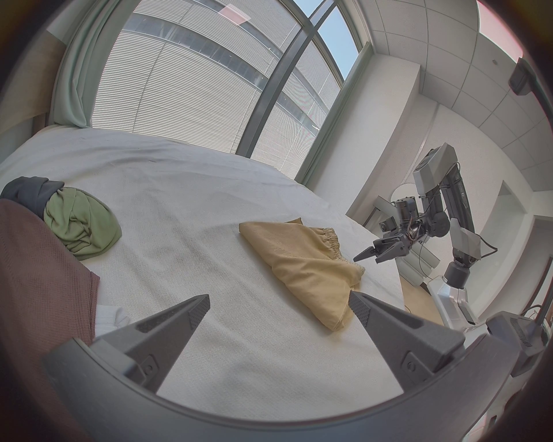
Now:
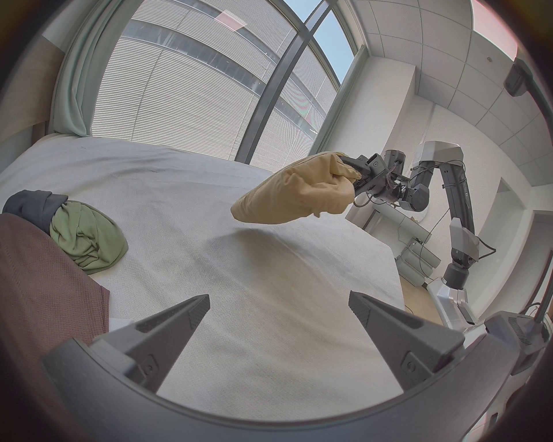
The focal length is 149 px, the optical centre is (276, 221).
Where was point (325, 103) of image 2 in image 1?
[328, 99]
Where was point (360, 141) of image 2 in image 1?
[362, 138]
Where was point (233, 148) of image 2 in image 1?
[233, 142]
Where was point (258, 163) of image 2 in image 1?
[259, 158]
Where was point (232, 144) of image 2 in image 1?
[233, 139]
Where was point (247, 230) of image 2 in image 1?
[246, 220]
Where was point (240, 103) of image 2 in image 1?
[241, 97]
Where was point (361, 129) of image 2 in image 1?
[364, 127]
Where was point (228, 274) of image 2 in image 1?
[224, 264]
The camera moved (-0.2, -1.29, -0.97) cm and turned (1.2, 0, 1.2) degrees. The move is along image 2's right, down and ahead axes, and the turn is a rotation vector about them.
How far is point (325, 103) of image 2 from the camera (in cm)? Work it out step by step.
Same point in image 1: (328, 99)
Lens distortion: too large to triangulate
Depth by eye ≈ 160.7 cm
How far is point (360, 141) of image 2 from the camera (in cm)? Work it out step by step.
Same point in image 1: (362, 138)
Lens distortion: too large to triangulate
Depth by eye ≈ 168.1 cm
